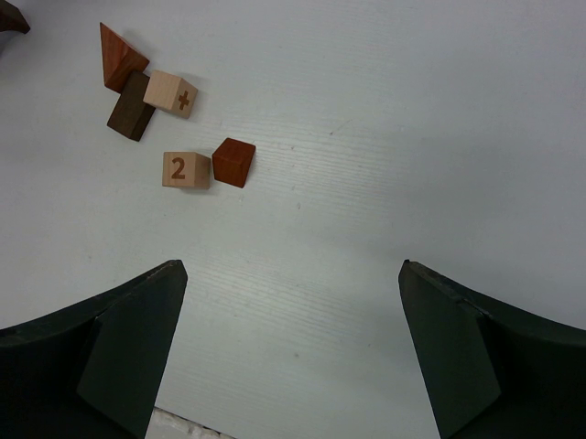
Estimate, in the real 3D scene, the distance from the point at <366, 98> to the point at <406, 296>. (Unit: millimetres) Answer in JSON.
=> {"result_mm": 209}
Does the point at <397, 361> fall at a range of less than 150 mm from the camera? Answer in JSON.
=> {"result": false}
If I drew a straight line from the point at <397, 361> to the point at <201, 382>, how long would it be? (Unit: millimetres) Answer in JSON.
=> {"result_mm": 179}
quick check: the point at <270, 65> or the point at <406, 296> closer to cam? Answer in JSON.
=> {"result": "point at <406, 296>"}
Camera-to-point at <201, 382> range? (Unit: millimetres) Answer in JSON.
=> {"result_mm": 334}
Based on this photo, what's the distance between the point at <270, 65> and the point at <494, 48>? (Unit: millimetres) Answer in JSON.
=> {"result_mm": 182}
